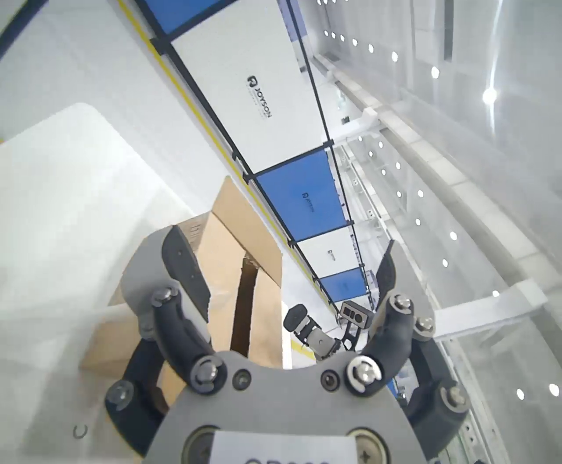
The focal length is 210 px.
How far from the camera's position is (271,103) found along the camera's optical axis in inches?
83.07

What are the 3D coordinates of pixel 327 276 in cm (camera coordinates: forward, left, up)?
(471.4, -91.2, -98.6)

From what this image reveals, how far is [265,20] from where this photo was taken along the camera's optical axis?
5.330ft

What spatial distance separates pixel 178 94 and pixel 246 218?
1.98 m

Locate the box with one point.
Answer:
(245, 267)

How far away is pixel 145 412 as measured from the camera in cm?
6.4

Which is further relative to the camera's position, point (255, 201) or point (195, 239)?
point (255, 201)

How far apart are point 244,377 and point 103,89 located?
5.438 feet

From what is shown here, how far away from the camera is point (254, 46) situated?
1752 millimetres

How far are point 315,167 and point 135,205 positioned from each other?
2.50m

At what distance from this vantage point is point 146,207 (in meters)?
0.43

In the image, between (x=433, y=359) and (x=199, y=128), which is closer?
(x=433, y=359)

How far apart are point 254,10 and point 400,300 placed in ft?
7.75

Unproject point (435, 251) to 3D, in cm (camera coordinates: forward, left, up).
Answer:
(710.4, -509.2, -65.6)

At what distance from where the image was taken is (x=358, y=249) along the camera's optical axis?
4041 mm

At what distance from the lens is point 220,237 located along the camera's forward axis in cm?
37.9

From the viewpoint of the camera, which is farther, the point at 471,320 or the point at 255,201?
the point at 471,320

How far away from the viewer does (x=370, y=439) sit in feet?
0.16
